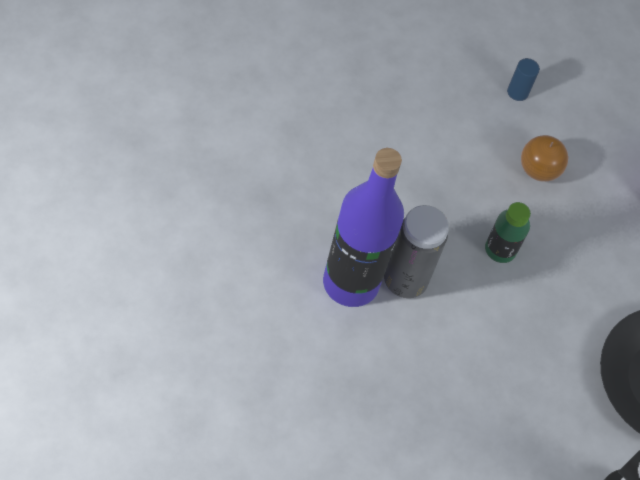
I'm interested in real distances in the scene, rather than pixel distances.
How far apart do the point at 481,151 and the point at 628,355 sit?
14.02 inches

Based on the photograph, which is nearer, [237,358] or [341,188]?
[237,358]

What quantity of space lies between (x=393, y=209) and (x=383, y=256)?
0.286ft

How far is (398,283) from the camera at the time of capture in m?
1.672

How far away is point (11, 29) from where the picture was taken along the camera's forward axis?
1.840 m

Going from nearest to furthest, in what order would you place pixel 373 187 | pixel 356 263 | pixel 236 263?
pixel 373 187
pixel 356 263
pixel 236 263

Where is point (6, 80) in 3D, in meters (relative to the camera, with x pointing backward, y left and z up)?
(-1.797, 0.436, 0.222)

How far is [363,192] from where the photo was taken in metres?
1.503

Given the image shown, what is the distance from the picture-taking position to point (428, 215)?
1592mm

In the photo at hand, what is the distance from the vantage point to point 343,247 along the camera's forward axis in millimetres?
1575

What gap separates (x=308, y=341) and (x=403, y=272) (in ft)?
0.495

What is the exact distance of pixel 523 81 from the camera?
1842 mm

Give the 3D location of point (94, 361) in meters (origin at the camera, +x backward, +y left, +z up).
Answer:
(-1.610, 0.281, -0.151)

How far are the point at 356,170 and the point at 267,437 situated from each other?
16.25 inches

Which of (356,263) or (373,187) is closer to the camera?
(373,187)

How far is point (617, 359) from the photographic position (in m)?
1.684

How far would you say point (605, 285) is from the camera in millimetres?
1750
